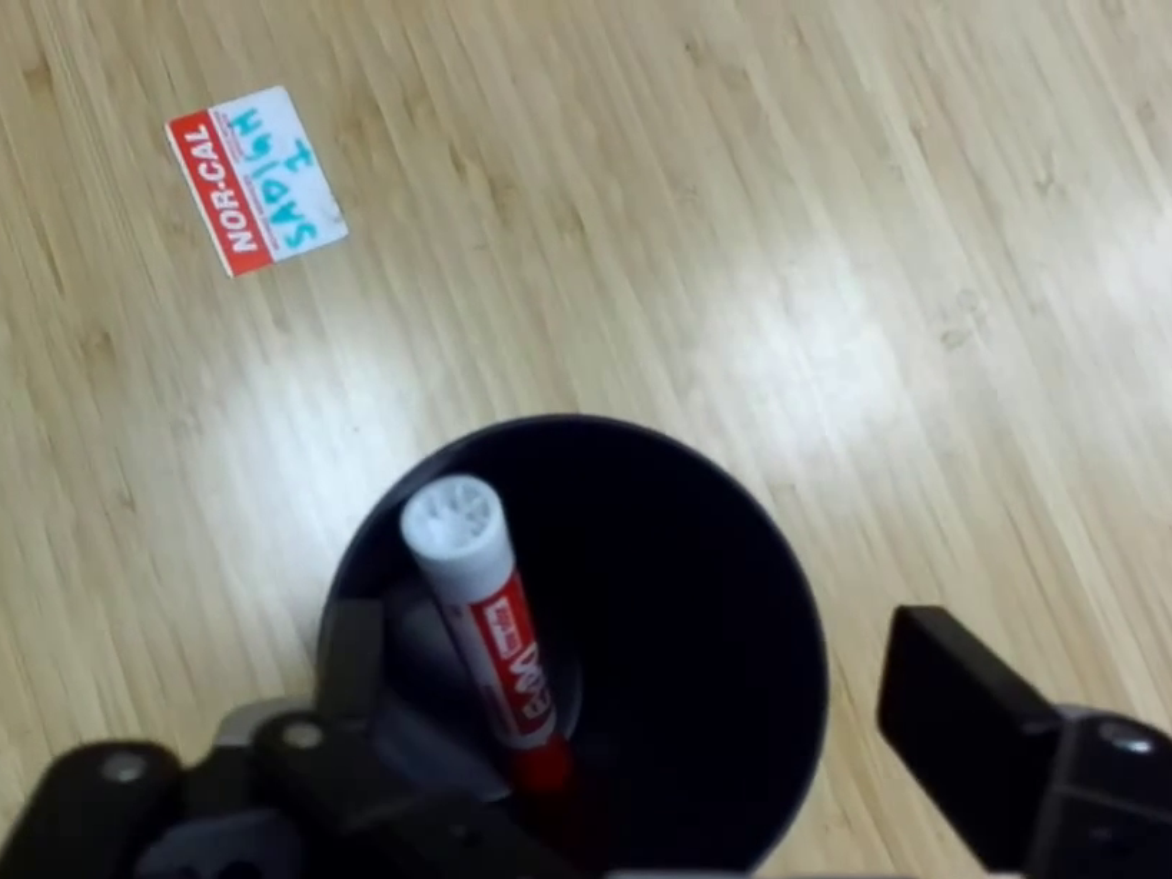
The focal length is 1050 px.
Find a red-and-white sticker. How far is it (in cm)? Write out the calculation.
Pixel: (259, 188)
Edge pixels: (224, 104), (290, 256)
Size in pixels = sqrt((290 - 224)^2 + (256 - 104)^2) = 166 px
Physical size ≈ 5.0 cm
Depth = focal length * physical size / size in pixels = 1050 * 5.0 / 166 = 31.6 cm
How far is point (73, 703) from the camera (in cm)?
27.5
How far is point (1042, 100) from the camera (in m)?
0.343
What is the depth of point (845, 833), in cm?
29.1
